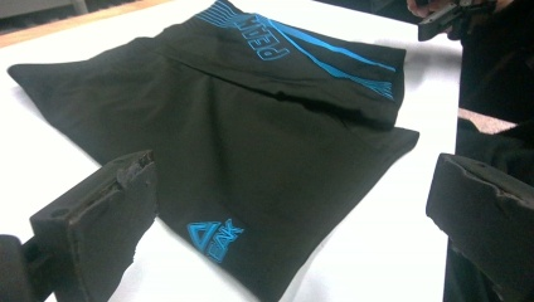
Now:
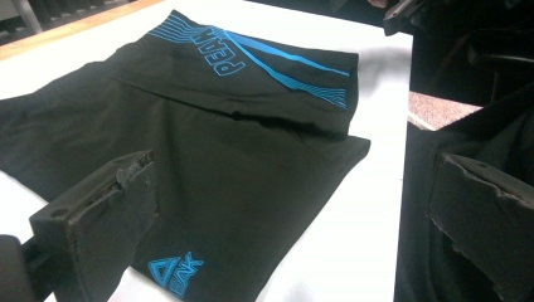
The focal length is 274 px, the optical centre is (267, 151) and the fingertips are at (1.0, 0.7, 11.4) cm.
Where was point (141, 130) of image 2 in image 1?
[185, 101]
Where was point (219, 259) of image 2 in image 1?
[260, 230]
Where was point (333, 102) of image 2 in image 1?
[379, 92]
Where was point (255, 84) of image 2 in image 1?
[298, 70]
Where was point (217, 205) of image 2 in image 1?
[258, 179]
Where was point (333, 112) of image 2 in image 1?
[380, 102]
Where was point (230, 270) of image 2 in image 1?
[271, 241]
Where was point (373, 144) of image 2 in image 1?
[421, 136]
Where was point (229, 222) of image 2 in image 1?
[270, 195]
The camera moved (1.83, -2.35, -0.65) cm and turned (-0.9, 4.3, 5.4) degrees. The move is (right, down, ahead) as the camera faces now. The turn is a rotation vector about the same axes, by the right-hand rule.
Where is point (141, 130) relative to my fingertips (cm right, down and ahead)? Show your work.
Match in image 1: (185, 101)
Lens distortion: small
With the camera's turn undone = (185, 101) rotated by (0.9, -4.3, -5.4) degrees = (157, 104)
Parallax in y = 104 − 130 = -26 px
Pixels from centre = 104 − 151 = -47 px
Depth = (focal length × move down − pixels from centre × move ahead) / parallax = (274 × (-2.35) − (-47) × (-0.65)) / (-26) = (-643.9 − 30.55) / (-26) = -674.45 / (-26) = 25.9 cm
Right of the camera = (x − centre x) × depth / focal length = (141 − 267) × 25.9 / 274 = -11.9 cm
Down from the camera = (y − centre y) × depth / focal length = (130 − 151) × 25.9 / 274 = -2.0 cm
From the fingertips = (right, down, depth) − fingertips = (-11.9, -2.0, 25.9) − (1.0, 0.7, 11.4) = (-12.9, -2.7, 14.5) cm
Would the fingertips close on that exact spot? no
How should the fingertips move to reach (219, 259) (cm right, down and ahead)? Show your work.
Match in image 1: (260, 230)
Lens distortion: small
With the camera's turn undone = (260, 230) rotated by (0.9, -4.3, -5.4) degrees = (247, 227)
Parallax in y = 227 − 259 = -32 px
Pixels from centre = 227 − 151 = 76 px
Depth = (focal length × move down − pixels from centre × move ahead) / parallax = (274 × (-2.35) − 76 × (-0.65)) / (-32) = (-643.9 − (-49.4)) / (-32) = -594.5 / (-32) = 18.6 cm
Right of the camera = (x − centre x) × depth / focal length = (219 − 267) × 18.6 / 274 = -3.3 cm
Down from the camera = (y − centre y) × depth / focal length = (259 − 151) × 18.6 / 274 = 7.3 cm
From the fingertips = (right, down, depth) − fingertips = (-3.3, 7.3, 18.6) − (1.0, 0.7, 11.4) = (-4.3, 6.6, 7.2) cm
Would the fingertips close on that exact spot? no
